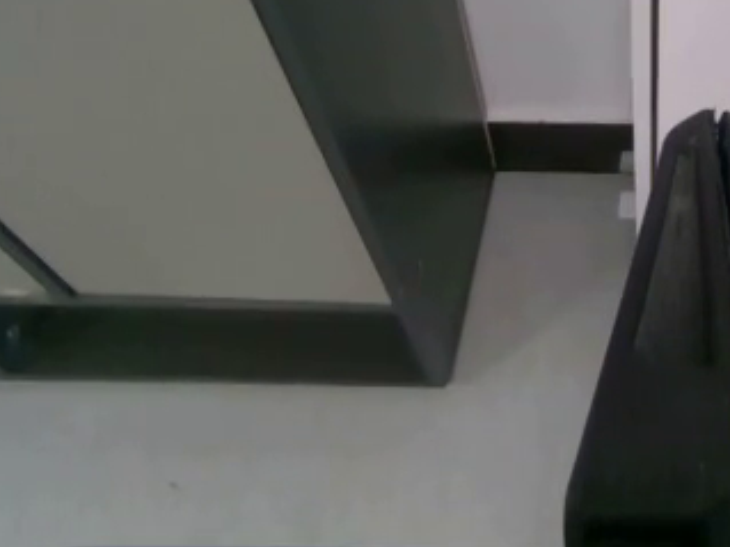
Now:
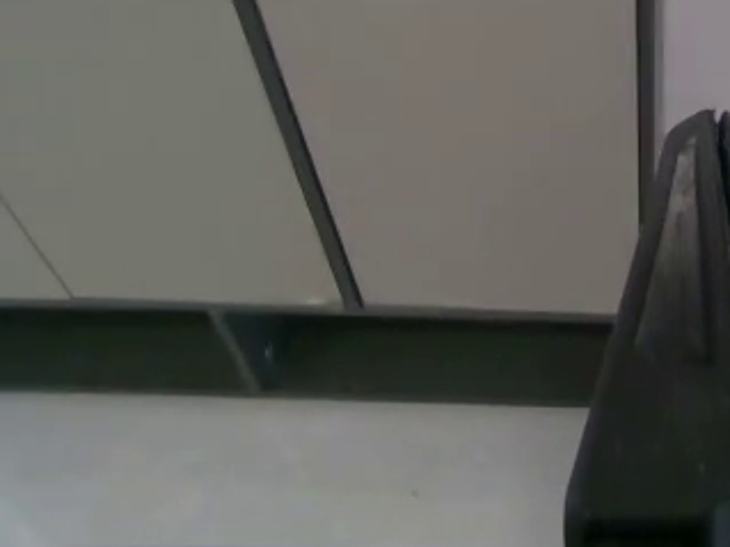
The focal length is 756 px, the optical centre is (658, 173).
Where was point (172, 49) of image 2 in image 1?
out of view
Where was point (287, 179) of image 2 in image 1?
out of view
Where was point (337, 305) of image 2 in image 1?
[42, 296]
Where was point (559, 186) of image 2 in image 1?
[241, 168]
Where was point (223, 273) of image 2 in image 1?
out of view
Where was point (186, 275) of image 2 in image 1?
out of view
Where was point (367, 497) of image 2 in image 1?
[112, 498]
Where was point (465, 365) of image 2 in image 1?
[244, 339]
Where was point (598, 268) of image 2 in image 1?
[333, 256]
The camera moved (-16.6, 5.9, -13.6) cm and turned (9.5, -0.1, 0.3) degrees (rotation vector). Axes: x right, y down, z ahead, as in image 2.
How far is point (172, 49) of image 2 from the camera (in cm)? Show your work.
In image 1: out of view, so can't triangulate
Depth ≈ 50.0 cm
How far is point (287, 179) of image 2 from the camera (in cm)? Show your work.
In image 1: out of view, so can't triangulate
Depth ≈ 56.3 cm
